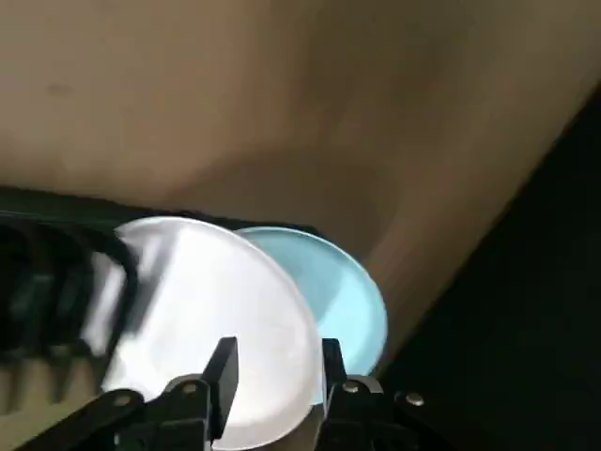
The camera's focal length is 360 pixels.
Input: Say the depth of pixel (x=128, y=423). Report lengths in m.
Output: 0.098 m
Input: How much larger is the depth of pixel (x=272, y=209) than that of pixel (x=264, y=338)? Report lengths in m.
Output: 0.061 m
Input: Which is the more distant of pixel (x=543, y=226) and pixel (x=130, y=341)?
Output: pixel (x=543, y=226)
Input: closer to camera: pixel (x=445, y=26) or pixel (x=291, y=338)?
Output: pixel (x=291, y=338)
Input: What's the 3D distance pixel (x=543, y=226) to pixel (x=291, y=338)? Report lengths in m.
Output: 0.493 m
